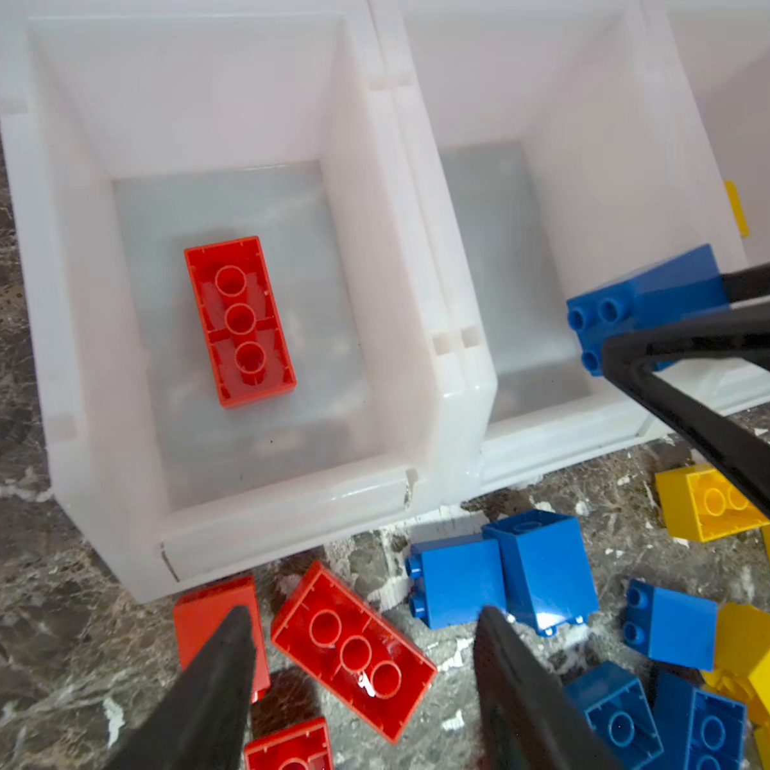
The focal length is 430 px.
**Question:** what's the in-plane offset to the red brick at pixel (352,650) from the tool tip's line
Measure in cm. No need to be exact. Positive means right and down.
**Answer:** (0, 8)

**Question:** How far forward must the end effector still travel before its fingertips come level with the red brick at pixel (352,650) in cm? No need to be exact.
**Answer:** 5

